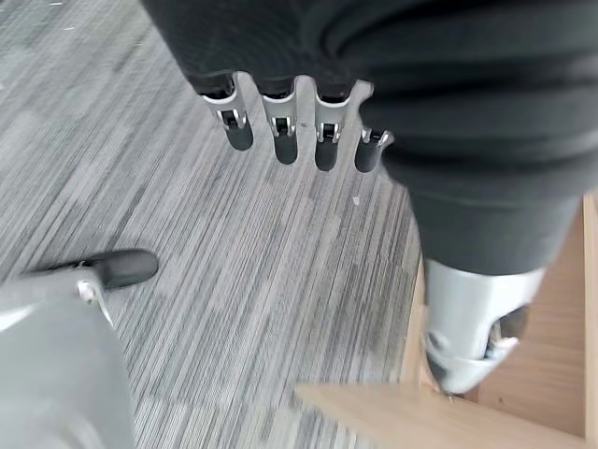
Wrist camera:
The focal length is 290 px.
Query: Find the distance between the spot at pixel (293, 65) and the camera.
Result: around 7.5 cm
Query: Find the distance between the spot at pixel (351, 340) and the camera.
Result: around 80.4 cm
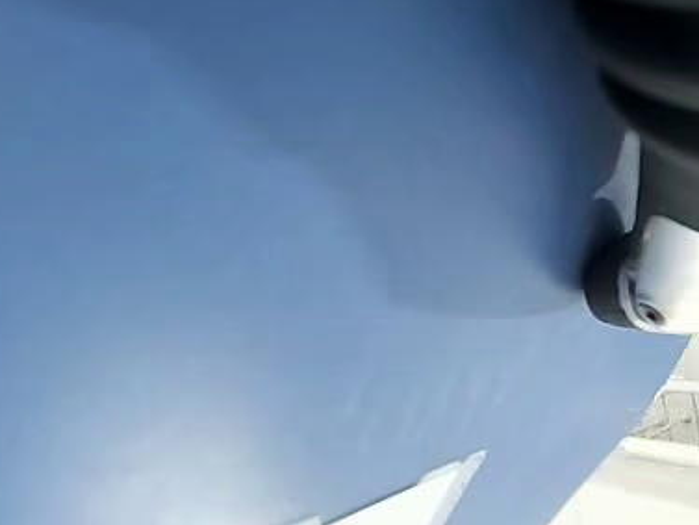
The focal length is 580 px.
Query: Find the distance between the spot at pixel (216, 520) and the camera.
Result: around 11.7 cm
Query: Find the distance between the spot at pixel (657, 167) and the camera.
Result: around 8.1 cm
